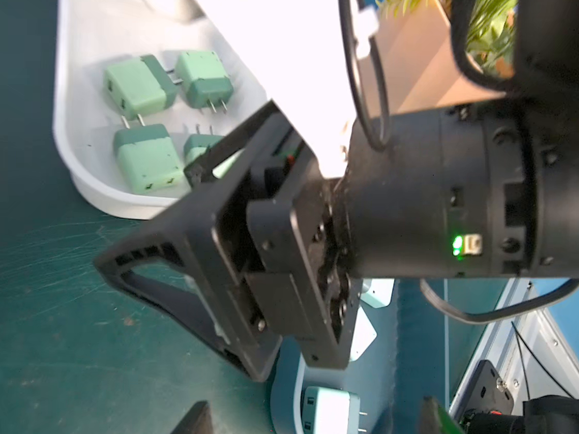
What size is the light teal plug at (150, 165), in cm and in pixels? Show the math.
True size ≈ 5.1 cm
Edges: (133, 127), (161, 187)
Size in the image = √((161 − 133)² + (187 − 127)²) = 66 px
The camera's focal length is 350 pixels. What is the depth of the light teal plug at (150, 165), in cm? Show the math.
Distance = focal length × true size / size in the image = 350 × 5.1 / 66 = 27.0 cm
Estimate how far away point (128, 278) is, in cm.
11.6
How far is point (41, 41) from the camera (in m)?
0.28
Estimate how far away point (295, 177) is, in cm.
8.5
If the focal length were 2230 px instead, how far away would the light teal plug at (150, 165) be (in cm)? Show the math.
Distance = focal length × true size / size in the image = 2230 × 5.1 / 66 = 172.3 cm
